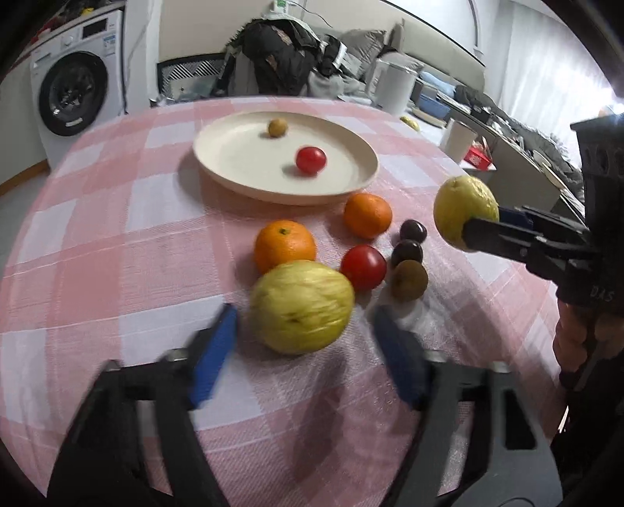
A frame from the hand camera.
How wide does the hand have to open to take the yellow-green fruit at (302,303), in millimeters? 48 mm, roughly.
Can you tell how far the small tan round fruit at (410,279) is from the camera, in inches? The depth is 6 in.
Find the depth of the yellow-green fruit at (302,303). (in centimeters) The camera is 10 cm from the yellow-green fruit at (302,303).
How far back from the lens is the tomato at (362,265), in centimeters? Estimated at 15 cm.
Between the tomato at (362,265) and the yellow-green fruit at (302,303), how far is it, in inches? About 2 in apart.
